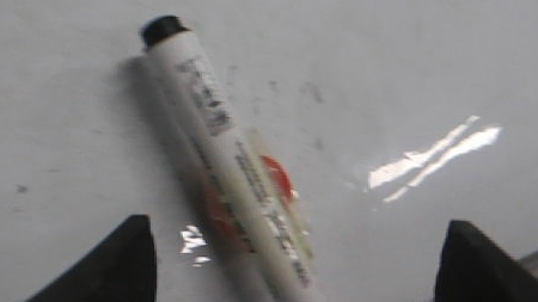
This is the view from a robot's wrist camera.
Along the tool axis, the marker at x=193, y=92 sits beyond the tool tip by 2.8 inches.
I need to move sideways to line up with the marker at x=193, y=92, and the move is 1.2 inches to the left.
